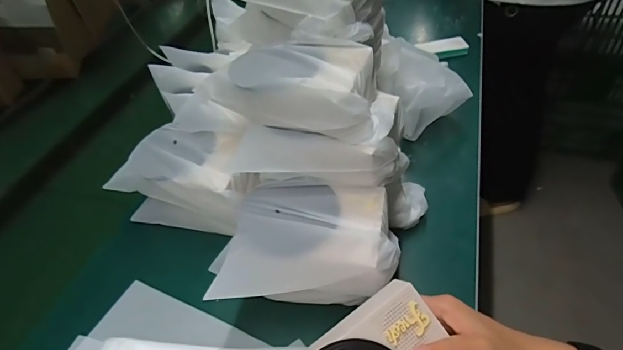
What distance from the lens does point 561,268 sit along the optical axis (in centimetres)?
113.8

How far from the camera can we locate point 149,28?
105.0cm

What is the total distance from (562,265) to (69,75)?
1361 millimetres

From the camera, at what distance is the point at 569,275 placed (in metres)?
1.124

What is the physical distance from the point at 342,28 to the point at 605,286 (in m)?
1.151

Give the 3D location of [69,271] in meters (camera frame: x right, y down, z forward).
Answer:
(-0.416, 0.167, 0.671)

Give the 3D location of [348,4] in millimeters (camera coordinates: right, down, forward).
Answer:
(37, -170, 388)

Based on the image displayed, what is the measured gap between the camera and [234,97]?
1.278ft

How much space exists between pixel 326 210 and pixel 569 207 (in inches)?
47.18

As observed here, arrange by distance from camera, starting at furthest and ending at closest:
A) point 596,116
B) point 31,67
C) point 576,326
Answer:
point 596,116 > point 576,326 > point 31,67

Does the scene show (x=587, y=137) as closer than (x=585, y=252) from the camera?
No

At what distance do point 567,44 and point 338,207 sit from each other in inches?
45.54

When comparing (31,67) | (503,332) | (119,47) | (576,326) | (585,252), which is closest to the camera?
(503,332)

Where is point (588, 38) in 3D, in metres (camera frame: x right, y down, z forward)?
(0.815, -0.400, 1.145)

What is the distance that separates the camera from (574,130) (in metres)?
1.330

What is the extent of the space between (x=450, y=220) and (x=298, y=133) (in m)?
0.215

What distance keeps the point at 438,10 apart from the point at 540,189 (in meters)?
0.785

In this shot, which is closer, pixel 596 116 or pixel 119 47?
pixel 119 47

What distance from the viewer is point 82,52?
0.838 m

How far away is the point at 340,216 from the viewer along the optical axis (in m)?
0.368

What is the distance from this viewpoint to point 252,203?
0.381 meters

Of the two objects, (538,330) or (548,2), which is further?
(538,330)

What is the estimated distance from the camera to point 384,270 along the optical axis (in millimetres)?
338
